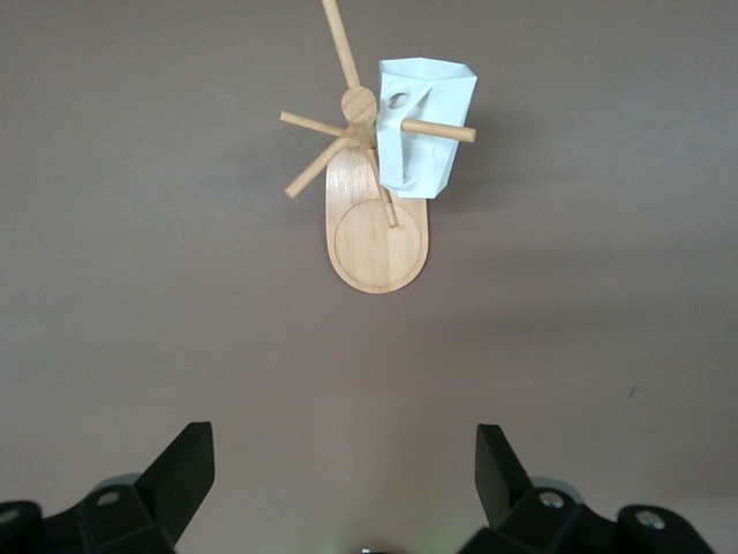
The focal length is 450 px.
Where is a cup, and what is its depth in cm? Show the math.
Position in the image: (430, 162)
Opposite edges: (420, 198), (429, 59)
Size in the image = sqrt((429 - 420)^2 + (198 - 59)^2) = 139 px
Actual size ≈ 11.4 cm
Distance = focal length * actual size / size in the image = 450 * 11.4 / 139 = 36.9 cm
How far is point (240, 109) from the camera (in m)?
0.59
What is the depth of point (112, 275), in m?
0.64
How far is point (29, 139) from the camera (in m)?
0.61
